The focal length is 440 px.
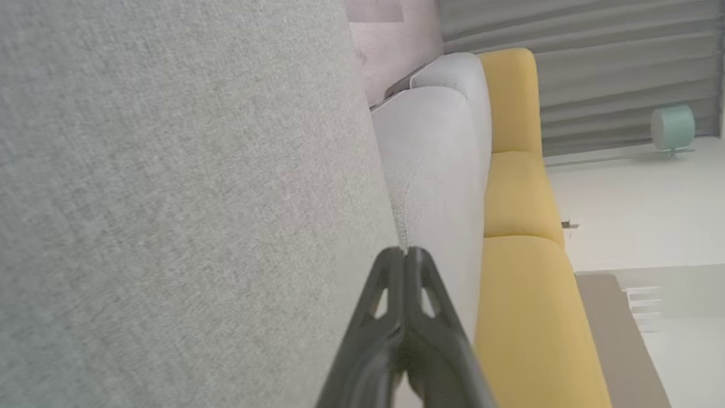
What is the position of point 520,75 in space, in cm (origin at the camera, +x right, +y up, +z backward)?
(93.3, 76.2, -255.2)

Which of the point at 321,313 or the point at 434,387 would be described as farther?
the point at 321,313

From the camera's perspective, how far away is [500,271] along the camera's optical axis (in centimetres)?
144.7

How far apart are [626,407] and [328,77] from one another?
4.435 ft

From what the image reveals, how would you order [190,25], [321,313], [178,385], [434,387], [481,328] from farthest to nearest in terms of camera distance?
[481,328]
[321,313]
[190,25]
[178,385]
[434,387]

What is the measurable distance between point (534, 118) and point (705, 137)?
1687 mm

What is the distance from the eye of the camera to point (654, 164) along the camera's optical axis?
2877 mm

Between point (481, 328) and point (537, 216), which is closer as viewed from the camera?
point (481, 328)

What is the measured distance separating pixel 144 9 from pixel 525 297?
1305mm

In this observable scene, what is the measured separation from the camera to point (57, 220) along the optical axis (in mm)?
126

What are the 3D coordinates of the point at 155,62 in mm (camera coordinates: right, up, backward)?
(-74, 51, -165)

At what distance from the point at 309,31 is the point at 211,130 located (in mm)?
137

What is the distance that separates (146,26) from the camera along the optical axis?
163 millimetres

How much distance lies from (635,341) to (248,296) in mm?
1625

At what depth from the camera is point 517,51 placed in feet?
8.517

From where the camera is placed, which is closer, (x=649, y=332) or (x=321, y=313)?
(x=321, y=313)

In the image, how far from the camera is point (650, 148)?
3172 mm

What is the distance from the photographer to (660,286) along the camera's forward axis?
1764mm

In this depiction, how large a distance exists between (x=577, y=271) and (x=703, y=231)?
0.705 meters

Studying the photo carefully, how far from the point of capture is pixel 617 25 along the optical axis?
306.3 cm

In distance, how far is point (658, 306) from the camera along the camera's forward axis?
179.6 cm

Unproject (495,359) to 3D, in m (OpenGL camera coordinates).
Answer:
(0.333, -0.388, -1.056)

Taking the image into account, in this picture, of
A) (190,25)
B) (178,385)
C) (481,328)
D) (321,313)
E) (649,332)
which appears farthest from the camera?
(649,332)
